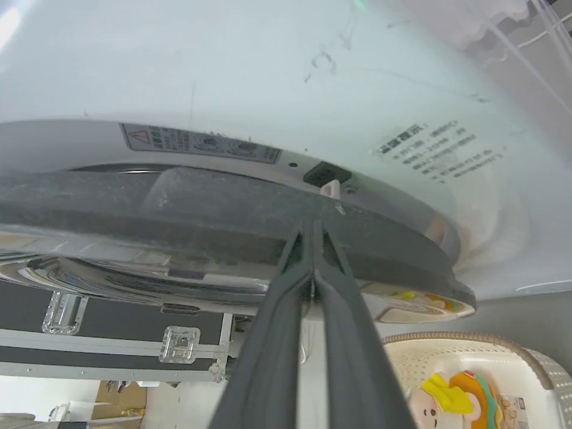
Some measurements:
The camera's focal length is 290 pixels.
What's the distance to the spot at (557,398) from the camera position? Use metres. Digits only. 0.284
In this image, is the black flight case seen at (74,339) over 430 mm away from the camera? yep
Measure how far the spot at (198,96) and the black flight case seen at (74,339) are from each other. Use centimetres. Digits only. 115.8
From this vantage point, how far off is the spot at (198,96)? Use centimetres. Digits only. 10.0
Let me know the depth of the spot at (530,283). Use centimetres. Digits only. 32.9
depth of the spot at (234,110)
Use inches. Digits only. 4.1
